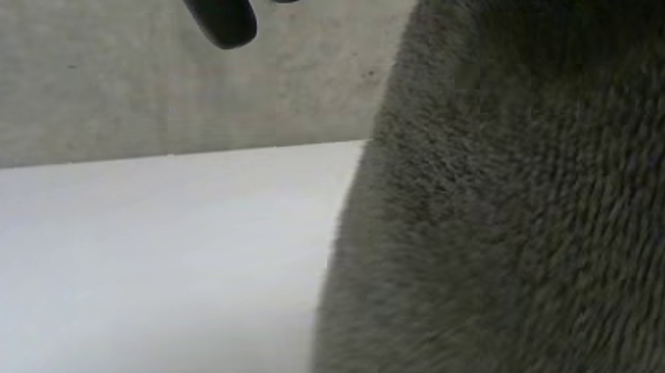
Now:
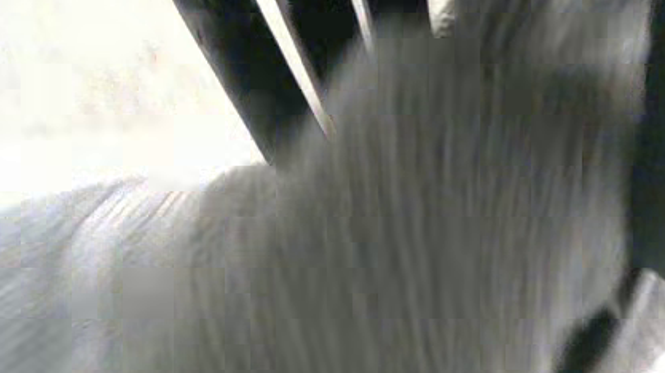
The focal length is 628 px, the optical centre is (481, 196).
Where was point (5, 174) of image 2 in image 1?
out of view
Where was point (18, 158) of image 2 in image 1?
out of view
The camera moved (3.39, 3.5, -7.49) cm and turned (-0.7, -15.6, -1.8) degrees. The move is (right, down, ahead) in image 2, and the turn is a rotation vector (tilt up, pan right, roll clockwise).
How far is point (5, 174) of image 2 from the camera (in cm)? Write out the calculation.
Match in image 1: out of view, so can't triangulate
Depth ≈ 56.3 cm
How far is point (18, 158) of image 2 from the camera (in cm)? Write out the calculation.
Match in image 1: out of view, so can't triangulate
Depth ≈ 60.5 cm
